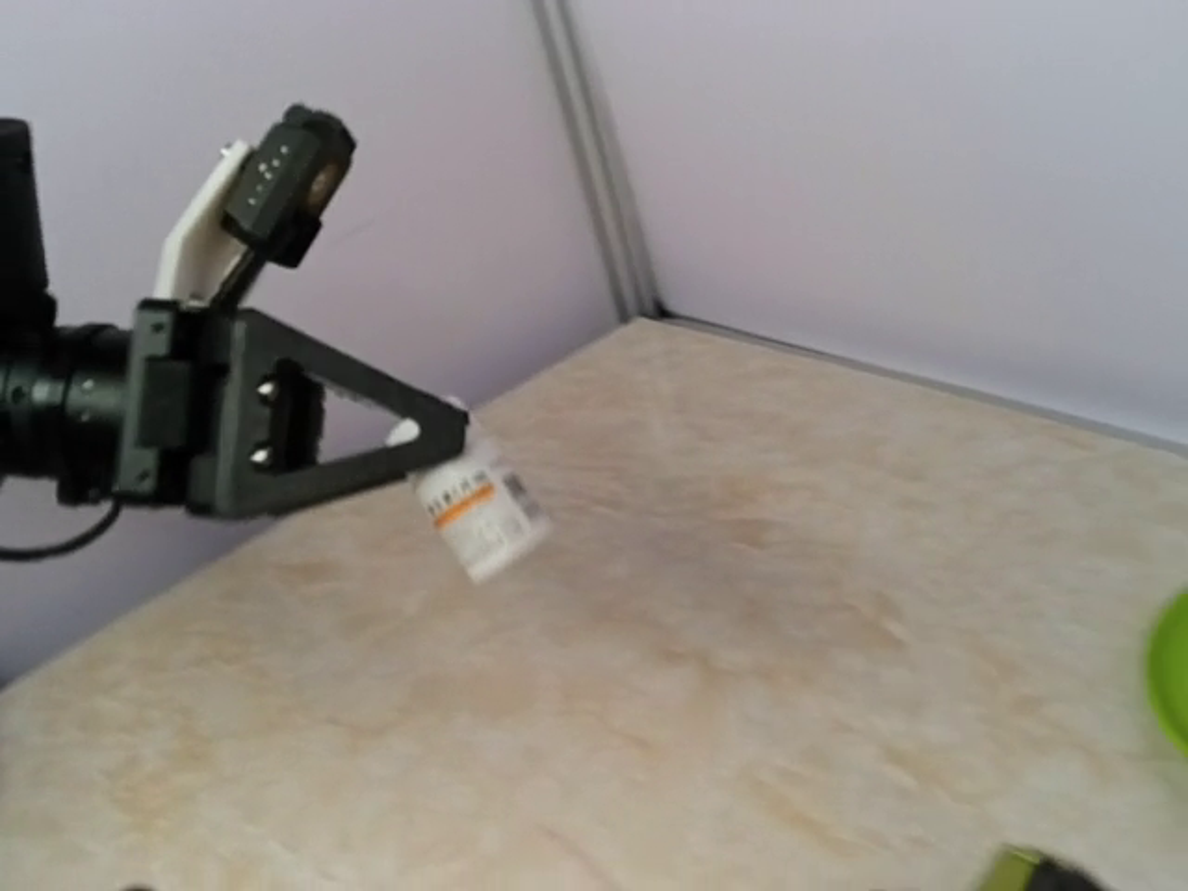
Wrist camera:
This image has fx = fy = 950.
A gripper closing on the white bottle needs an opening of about 1.2 inches.
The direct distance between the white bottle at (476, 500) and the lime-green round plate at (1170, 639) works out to 12.5 inches.
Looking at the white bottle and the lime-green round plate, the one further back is the lime-green round plate.
